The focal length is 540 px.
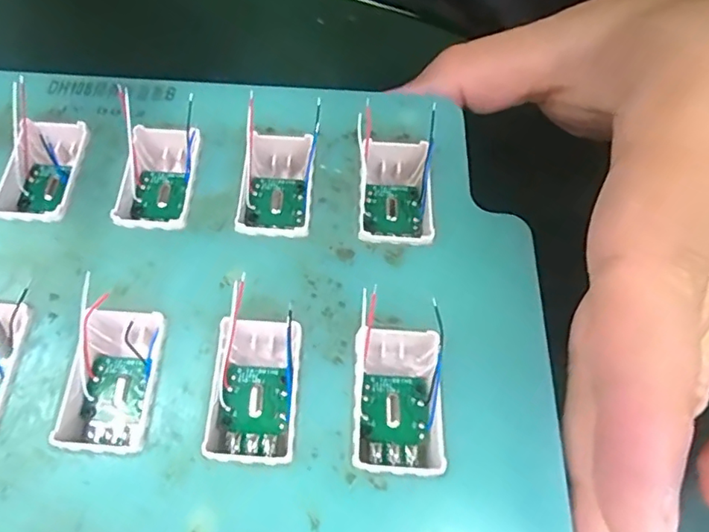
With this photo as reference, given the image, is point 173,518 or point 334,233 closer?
point 173,518

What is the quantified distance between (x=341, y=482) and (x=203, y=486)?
28 mm

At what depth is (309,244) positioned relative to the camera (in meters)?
0.138

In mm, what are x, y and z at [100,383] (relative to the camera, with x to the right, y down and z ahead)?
(-61, 28, 124)

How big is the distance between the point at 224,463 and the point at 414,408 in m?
0.046

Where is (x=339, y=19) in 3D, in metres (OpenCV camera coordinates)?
(-0.007, -0.099, 0.215)

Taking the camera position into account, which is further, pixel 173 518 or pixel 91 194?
pixel 91 194

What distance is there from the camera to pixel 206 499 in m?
0.109

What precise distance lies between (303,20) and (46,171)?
0.118 meters

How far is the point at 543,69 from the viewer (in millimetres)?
159

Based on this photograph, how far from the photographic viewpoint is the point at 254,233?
138 millimetres

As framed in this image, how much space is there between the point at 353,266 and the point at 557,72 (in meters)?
0.081

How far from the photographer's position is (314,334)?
0.127 m

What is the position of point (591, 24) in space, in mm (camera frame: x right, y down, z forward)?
(65, -67, 156)

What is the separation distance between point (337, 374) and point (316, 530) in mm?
32

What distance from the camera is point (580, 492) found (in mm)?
118

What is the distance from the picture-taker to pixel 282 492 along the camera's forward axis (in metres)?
0.111

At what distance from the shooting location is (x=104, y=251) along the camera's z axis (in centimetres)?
13.2

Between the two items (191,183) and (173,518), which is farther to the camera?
(191,183)

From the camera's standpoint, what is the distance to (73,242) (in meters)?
0.132

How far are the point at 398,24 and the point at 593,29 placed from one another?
78 millimetres
